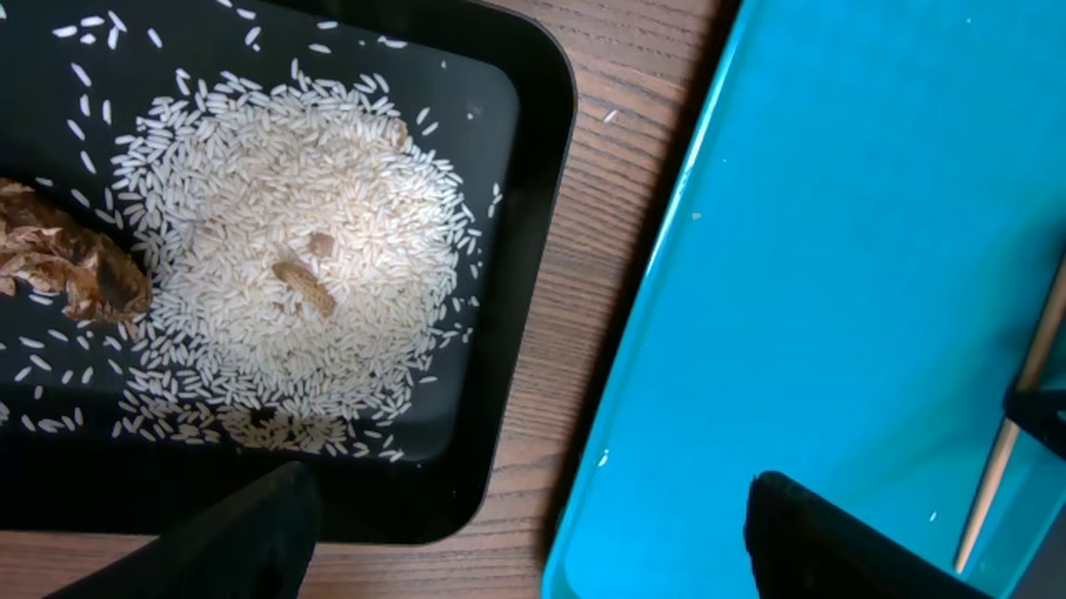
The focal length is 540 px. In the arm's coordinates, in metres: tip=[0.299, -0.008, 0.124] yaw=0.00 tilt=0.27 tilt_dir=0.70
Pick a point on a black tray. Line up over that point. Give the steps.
Black tray: at (90, 483)
Where the gripper would land: (464, 295)
Error right in the image ≈ -0.139 m
Error up in the image ≈ -0.062 m
Image right, in the arm's axes = (cos(yaw), sin(yaw)) = (cos(0.00), sin(0.00)) = (1.000, 0.000)
Image up, in the arm's axes = (-sin(yaw), cos(yaw)) = (0.000, 1.000)
Move = error right * image right + error up * image up = -0.139 * (1.000, 0.000) + (-0.062) * (0.000, 1.000) = (-0.139, -0.062) m
New position = tip + move = (0.299, -0.008) + (-0.139, -0.062) = (0.160, -0.070) m
Distance to move = sqrt((-0.139)^2 + (-0.062)^2) = 0.152 m
Lined up already (within 0.02 m)? 0.152 >= 0.02, so no
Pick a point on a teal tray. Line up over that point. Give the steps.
Teal tray: at (860, 242)
Where the gripper would land: (464, 295)
Error right in the image ≈ 0.186 m
Error up in the image ≈ 0.016 m
Image right, in the arm's axes = (cos(yaw), sin(yaw)) = (cos(0.00), sin(0.00)) = (1.000, 0.000)
Image up, in the arm's axes = (-sin(yaw), cos(yaw)) = (0.000, 1.000)
Move = error right * image right + error up * image up = 0.186 * (1.000, 0.000) + 0.016 * (0.000, 1.000) = (0.186, 0.016) m
New position = tip + move = (0.299, -0.008) + (0.186, 0.016) = (0.485, 0.008) m
Distance to move = sqrt(0.186^2 + 0.016^2) = 0.187 m
Lined up already (within 0.02 m)? 0.187 >= 0.02, so no
